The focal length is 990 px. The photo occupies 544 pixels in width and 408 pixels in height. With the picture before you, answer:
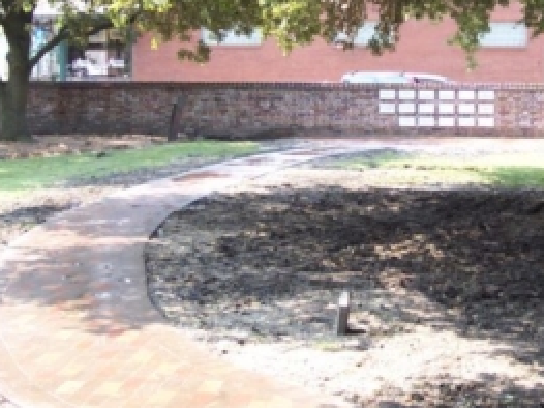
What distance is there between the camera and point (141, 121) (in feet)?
92.8

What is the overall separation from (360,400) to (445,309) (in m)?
2.15

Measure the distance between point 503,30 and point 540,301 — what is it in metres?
32.5

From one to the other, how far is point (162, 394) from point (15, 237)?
19.3 feet

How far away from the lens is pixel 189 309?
24.7ft

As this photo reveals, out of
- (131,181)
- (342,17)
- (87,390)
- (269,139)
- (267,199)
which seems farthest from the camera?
(269,139)

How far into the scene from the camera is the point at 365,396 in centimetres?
539

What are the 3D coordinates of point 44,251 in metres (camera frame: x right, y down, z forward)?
(-2.17, 0.45, 10.01)

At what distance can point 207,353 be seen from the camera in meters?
6.33

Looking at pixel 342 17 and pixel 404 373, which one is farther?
pixel 342 17

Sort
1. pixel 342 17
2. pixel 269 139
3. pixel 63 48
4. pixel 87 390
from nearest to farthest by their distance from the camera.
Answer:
pixel 87 390
pixel 342 17
pixel 269 139
pixel 63 48

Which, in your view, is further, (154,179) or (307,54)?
(307,54)

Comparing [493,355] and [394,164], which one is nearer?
[493,355]

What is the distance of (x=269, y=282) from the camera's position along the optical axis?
839cm

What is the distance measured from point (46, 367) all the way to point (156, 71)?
33.8 m

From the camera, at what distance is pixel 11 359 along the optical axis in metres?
6.40

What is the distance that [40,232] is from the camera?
1114cm

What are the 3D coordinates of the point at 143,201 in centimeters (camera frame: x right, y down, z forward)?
(-162, -3, 1315)

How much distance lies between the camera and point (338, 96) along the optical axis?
27620 millimetres

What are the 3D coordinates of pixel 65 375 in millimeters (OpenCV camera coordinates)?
(-1178, 988, 6008)

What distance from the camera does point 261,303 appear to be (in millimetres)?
7658

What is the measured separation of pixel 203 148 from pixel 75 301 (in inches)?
586

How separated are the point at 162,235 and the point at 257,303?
10.7 ft
